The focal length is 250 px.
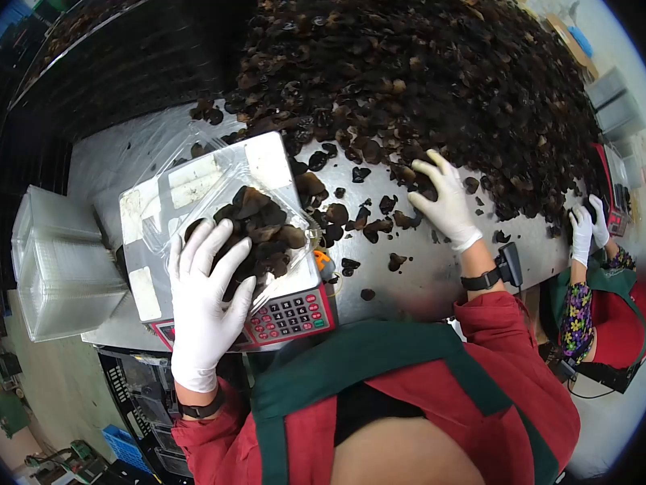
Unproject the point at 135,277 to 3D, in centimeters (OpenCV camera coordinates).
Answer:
(-28.9, 5.6, 30.3)

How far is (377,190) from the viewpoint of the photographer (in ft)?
1.402

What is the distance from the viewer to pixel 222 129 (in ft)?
1.397

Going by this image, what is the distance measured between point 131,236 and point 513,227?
73.6 centimetres

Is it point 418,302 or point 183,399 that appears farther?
point 418,302

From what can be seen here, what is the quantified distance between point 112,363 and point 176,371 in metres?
0.522

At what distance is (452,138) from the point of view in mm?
406

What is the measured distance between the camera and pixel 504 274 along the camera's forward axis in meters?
0.316

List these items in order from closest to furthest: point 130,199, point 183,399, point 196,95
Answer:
point 183,399, point 130,199, point 196,95

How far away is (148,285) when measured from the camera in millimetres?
302

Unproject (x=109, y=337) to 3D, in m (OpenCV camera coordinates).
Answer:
(-0.514, 0.238, 0.401)

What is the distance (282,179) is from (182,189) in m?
0.148

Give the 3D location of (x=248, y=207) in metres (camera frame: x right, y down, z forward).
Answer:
(-0.085, -0.040, 0.274)

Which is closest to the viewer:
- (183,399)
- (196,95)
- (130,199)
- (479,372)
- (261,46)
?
(479,372)

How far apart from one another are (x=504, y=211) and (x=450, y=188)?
0.604 feet

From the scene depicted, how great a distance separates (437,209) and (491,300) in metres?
0.172

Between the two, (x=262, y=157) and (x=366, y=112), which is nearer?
(x=262, y=157)

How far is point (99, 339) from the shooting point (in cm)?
40.5

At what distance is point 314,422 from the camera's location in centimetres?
19.3

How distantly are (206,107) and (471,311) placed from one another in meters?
0.621

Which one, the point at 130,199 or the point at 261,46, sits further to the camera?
the point at 261,46

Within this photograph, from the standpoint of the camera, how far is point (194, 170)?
0.311 m

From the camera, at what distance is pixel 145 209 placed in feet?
1.006
